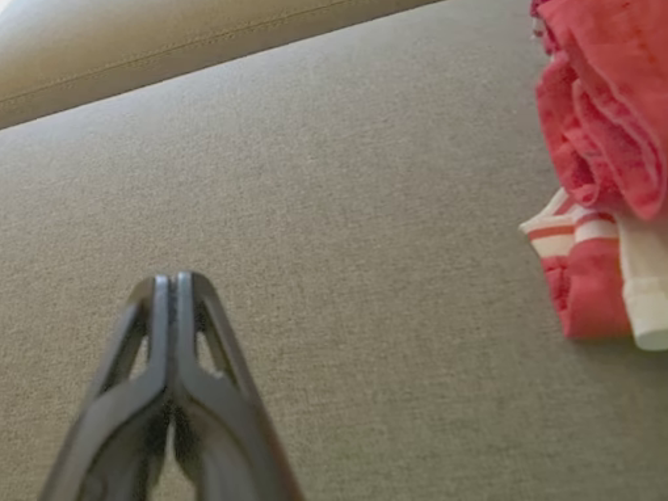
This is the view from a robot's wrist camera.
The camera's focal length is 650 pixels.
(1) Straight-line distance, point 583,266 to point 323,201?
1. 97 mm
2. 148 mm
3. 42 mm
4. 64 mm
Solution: 1
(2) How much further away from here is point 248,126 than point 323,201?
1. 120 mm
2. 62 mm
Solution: 2
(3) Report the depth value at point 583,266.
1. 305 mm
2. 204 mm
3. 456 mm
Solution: 2
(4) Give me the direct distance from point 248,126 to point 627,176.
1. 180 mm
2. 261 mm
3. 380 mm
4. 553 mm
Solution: 1
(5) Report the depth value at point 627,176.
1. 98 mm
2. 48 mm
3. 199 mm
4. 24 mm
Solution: 3
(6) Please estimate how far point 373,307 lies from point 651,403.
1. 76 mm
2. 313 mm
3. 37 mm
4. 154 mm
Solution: 1
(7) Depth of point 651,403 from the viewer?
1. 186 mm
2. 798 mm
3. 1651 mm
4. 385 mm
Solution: 1
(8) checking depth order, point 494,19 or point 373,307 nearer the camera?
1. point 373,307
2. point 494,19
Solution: 1
